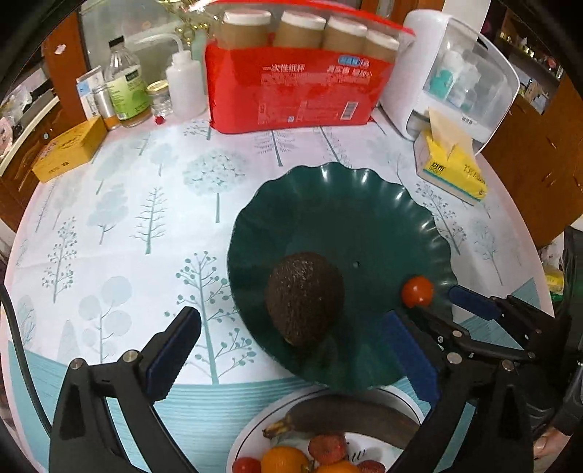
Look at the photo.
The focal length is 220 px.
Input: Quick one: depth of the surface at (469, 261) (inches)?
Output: 9.7 inches
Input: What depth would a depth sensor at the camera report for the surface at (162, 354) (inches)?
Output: 2.7 inches
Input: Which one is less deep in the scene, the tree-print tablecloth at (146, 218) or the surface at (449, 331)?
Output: The surface at (449, 331)
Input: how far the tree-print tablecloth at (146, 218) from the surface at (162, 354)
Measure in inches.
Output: 8.2 inches
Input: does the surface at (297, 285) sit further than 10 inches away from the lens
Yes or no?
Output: No
